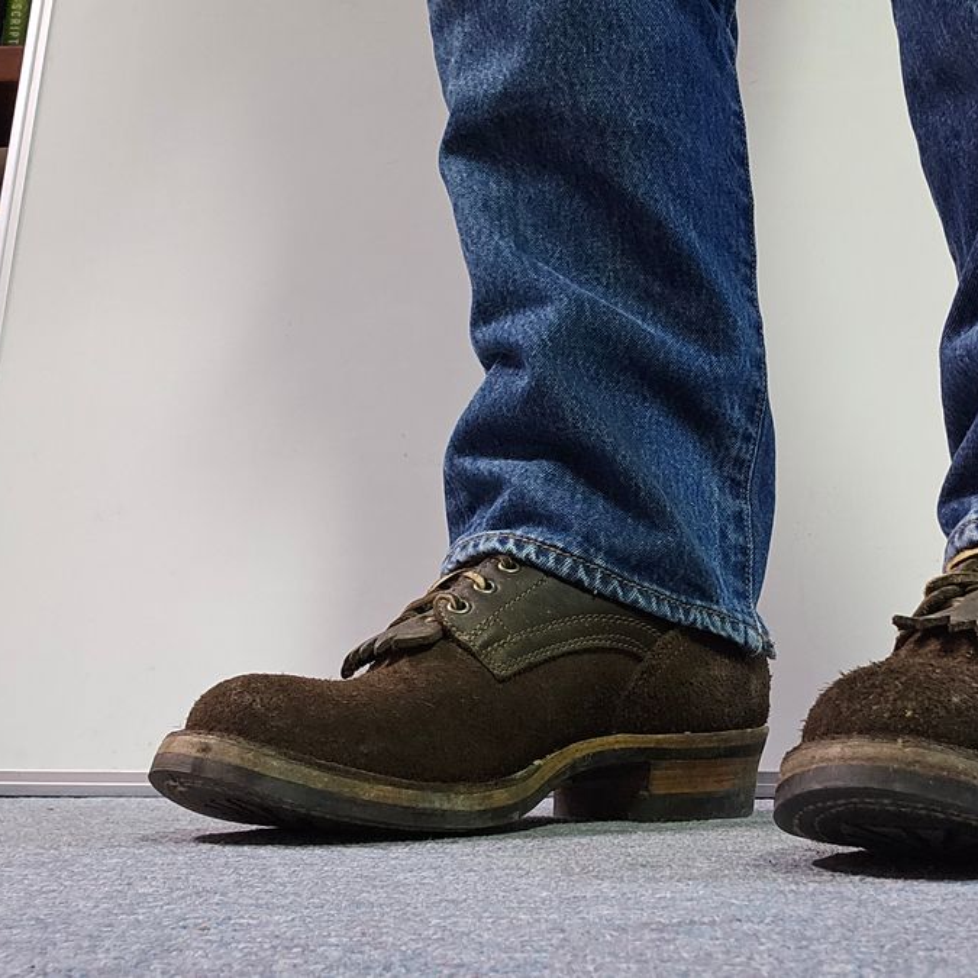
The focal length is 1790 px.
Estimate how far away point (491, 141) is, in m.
0.905
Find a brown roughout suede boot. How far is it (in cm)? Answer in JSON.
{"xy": [484, 717], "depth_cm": 81.5}
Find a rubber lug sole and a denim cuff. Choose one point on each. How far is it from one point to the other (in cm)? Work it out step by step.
Rubber lug sole: at (464, 806), depth ≈ 80.9 cm
Denim cuff: at (615, 587), depth ≈ 88.0 cm
Offset across the image ≈ 11.5 cm
Depth offset = 88.0 − 80.9 = 7.1 cm
Total distance = √(offset across the image² + depth offset²) = √(11.5² + 7.1²) = 13.5 cm
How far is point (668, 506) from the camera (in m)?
0.891
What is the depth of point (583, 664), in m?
0.863
